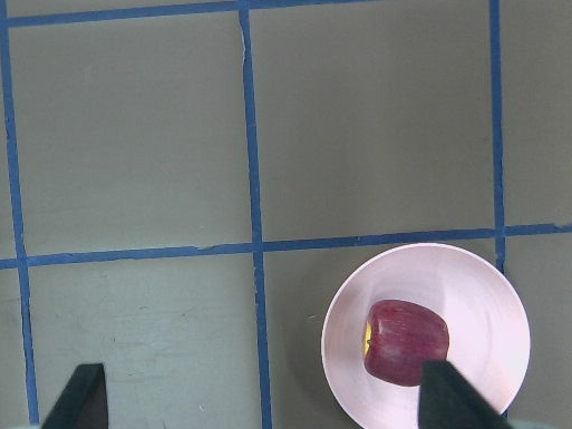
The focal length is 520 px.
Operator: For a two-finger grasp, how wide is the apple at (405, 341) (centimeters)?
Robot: 6.5
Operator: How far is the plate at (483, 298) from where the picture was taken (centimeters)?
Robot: 51.2
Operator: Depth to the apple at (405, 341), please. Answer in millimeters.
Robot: 448
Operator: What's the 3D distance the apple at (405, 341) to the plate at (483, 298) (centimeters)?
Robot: 12.1
